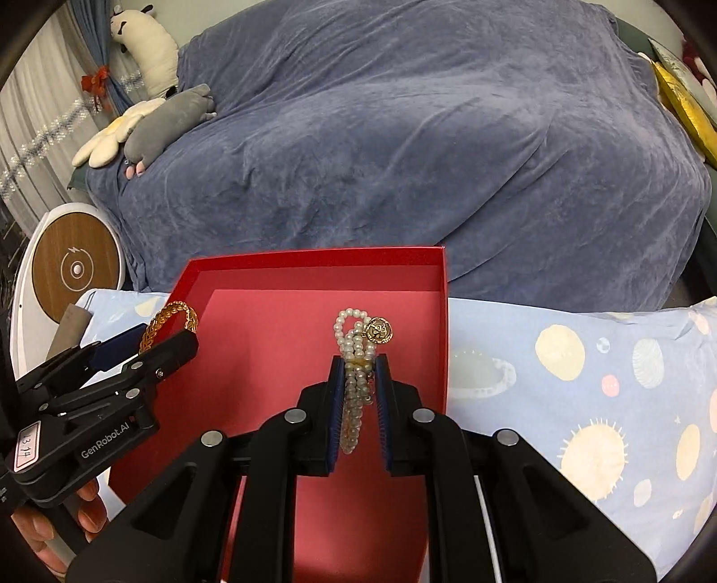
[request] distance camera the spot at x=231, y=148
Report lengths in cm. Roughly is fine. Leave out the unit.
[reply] 59
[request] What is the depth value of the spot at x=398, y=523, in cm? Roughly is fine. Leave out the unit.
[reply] 12
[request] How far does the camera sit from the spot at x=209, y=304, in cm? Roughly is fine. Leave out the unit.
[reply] 26
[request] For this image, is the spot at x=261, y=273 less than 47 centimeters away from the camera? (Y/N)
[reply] Y
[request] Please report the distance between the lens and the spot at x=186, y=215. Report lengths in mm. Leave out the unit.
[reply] 717
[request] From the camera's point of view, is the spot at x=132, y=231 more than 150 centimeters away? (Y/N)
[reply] N
